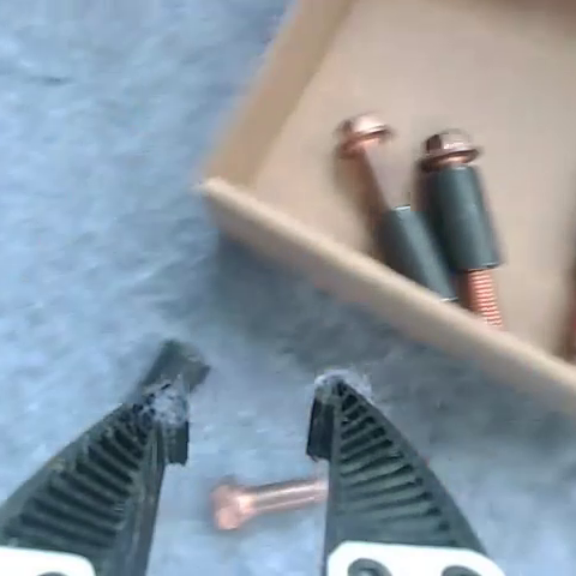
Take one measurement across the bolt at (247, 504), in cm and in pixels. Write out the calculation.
Actual size ≈ 3.2 cm
Endpoints: (213, 504), (309, 504)
Apparent size = 309 - 213 = 96 px
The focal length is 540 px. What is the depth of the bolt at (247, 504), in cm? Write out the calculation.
Depth = focal length · actual size / apparent size = 540 · 3.2 / 96 = 18.0 cm
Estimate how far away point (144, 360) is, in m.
0.201
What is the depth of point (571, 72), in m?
0.198
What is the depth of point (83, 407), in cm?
20.1
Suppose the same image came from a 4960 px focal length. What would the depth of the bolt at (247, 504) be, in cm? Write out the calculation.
Depth = focal length · actual size / apparent size = 4960 · 3.2 / 96 = 165.3 cm
